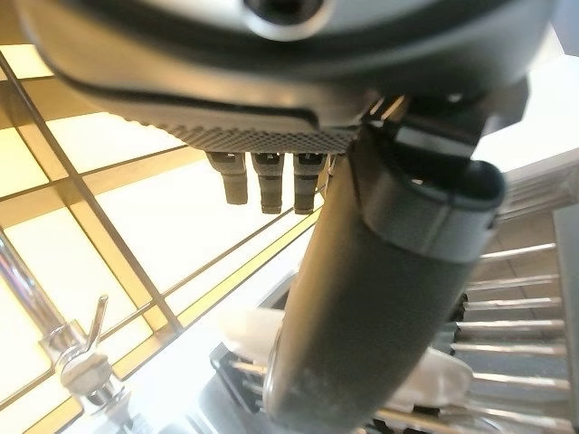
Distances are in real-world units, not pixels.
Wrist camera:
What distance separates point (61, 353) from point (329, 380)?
37.6 cm

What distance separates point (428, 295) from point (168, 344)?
40.6 cm

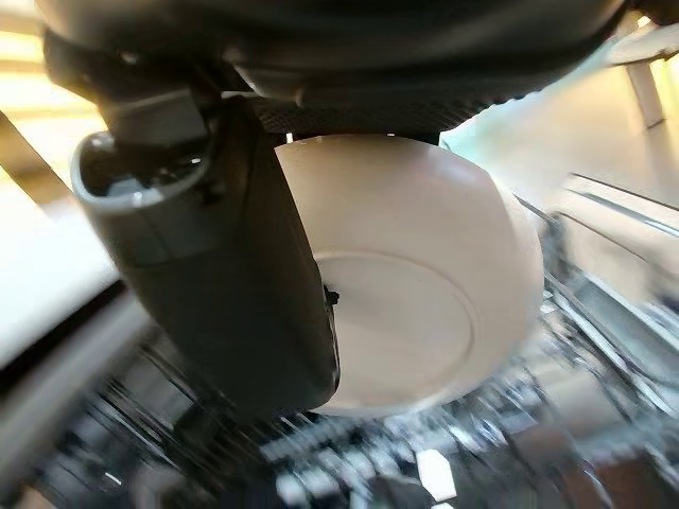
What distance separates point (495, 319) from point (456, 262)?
3.3 cm

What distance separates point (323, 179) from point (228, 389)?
6.4 cm

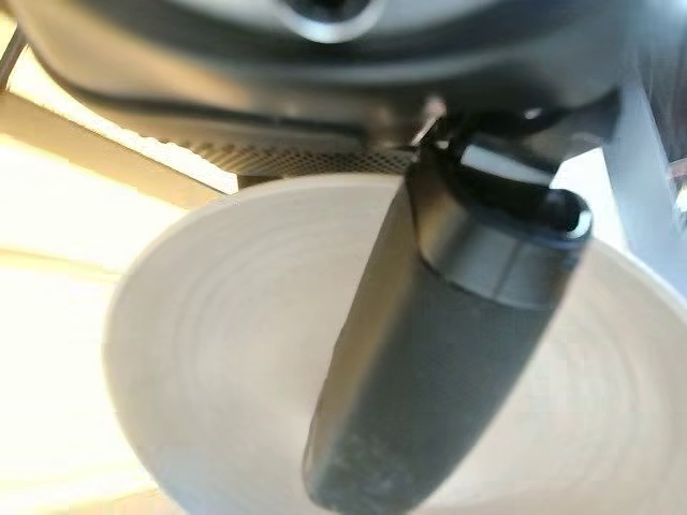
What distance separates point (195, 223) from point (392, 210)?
5.8 cm

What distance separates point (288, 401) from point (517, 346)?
10.5 cm

